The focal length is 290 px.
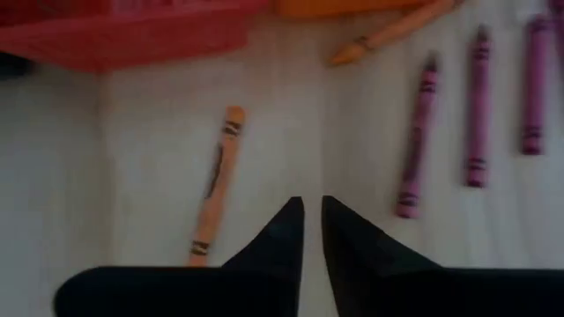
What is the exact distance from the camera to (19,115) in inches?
5.90

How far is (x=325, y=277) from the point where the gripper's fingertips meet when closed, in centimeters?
5.6

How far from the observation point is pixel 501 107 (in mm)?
158

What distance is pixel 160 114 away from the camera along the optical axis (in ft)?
0.498

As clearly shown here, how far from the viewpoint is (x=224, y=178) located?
0.491 ft

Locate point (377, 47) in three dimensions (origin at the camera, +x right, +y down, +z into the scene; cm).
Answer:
(5.2, -6.4, 15.9)

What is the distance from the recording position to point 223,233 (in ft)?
0.487

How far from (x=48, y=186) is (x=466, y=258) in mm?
222

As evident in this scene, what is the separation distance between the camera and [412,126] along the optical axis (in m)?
0.155

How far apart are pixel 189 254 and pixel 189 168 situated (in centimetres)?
4.5

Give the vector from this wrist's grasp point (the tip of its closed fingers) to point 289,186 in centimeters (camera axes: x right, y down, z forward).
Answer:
(-0.9, -0.5, 4.1)

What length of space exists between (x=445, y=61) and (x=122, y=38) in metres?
0.162

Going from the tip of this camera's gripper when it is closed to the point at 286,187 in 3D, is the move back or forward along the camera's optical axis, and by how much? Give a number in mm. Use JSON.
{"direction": "forward", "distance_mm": 41}

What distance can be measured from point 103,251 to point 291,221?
120 millimetres

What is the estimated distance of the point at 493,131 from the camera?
0.156 metres

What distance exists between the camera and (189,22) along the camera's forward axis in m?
0.108

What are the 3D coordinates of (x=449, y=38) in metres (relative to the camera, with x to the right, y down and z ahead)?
(0.094, -0.070, 0.161)

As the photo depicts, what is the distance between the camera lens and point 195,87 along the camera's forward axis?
15.4 centimetres

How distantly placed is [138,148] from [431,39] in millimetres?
173

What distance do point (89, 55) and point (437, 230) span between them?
7.31 inches

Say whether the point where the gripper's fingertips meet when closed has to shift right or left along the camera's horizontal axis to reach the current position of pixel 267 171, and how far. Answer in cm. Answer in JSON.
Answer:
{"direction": "left", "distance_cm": 2.0}

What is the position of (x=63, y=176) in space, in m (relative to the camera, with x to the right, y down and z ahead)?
(-0.116, 0.009, 0.147)
